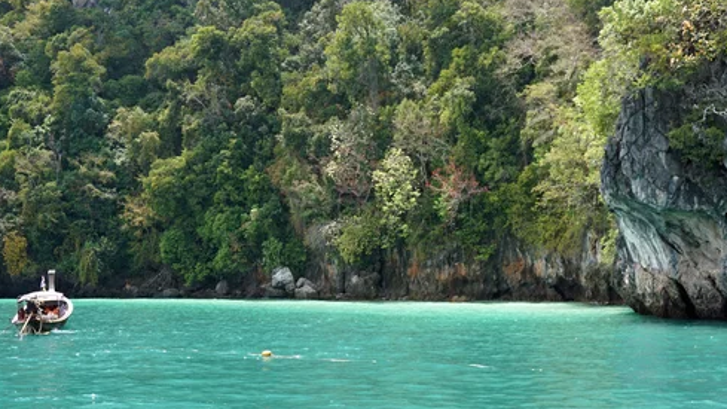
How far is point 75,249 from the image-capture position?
55.0 meters

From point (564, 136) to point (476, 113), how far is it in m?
7.59

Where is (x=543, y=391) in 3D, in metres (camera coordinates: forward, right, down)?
(15.37, 2.68, 2.79)

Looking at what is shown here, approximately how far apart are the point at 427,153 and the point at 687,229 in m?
18.0

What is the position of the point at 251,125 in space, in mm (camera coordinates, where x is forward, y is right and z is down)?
(53097, -5693, -4026)

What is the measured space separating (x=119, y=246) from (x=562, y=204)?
86.2 feet

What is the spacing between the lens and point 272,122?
5248 centimetres

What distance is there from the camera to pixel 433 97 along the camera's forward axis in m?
44.4

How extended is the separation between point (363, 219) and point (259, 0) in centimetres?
1845

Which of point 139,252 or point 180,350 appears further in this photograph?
point 139,252

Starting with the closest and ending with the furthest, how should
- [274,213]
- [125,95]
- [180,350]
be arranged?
[180,350], [274,213], [125,95]

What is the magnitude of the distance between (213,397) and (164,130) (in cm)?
4101

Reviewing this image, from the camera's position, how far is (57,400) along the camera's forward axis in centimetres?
1540

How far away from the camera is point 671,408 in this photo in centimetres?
1385

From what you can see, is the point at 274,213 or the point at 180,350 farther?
the point at 274,213

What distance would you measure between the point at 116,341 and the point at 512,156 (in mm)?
21713

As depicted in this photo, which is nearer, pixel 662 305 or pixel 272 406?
pixel 272 406

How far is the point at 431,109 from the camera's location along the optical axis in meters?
44.3

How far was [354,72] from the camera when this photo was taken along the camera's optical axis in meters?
47.7

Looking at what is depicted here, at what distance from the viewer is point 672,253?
2890 cm

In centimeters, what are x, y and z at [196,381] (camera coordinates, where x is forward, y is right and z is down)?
(1734, -277, 295)

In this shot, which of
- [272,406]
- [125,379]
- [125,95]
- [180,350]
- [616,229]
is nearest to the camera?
[272,406]

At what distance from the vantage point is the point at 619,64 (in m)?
28.9
